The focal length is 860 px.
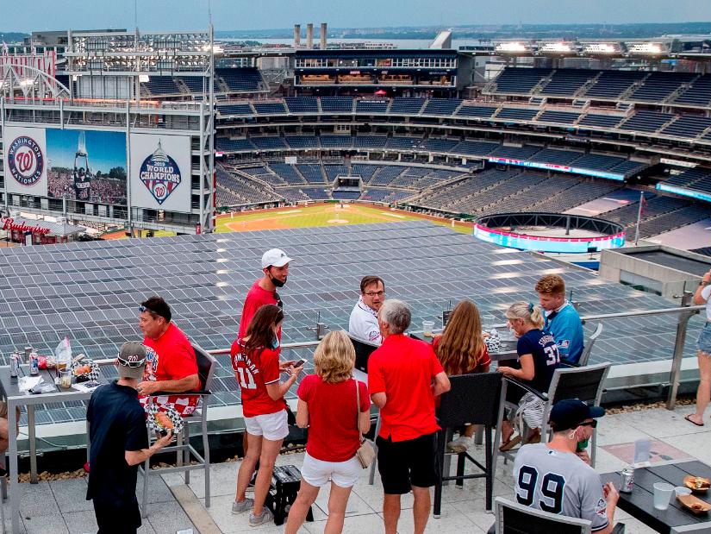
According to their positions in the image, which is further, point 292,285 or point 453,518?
point 292,285

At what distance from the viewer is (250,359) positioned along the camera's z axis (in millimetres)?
6792

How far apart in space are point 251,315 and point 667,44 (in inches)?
2996

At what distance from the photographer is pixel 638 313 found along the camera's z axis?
32.7 ft

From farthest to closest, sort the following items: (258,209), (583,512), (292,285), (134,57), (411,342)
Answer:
(258,209)
(134,57)
(292,285)
(411,342)
(583,512)

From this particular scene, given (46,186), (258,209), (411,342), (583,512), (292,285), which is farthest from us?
(258,209)

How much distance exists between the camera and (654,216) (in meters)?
62.8

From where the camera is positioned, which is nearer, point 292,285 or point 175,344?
point 175,344

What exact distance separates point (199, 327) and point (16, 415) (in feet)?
24.2

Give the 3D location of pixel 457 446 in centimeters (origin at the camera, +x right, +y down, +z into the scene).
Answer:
(91, 161, 777)

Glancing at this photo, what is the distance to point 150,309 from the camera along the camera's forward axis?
6778 millimetres

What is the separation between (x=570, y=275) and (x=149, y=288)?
9.09 m

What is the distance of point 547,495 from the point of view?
211 inches

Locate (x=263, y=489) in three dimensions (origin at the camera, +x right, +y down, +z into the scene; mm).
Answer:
(-752, 1812, 7024)

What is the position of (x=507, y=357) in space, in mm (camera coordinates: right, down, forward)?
(1457, 870, 8340)

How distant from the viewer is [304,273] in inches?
721

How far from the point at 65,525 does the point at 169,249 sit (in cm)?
1443

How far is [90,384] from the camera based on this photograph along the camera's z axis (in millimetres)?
7202

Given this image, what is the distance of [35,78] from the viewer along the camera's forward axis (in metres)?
58.3

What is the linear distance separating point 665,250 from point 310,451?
28807 mm

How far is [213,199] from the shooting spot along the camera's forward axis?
48.6 m

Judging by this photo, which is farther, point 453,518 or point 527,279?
point 527,279

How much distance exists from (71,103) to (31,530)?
47923 mm
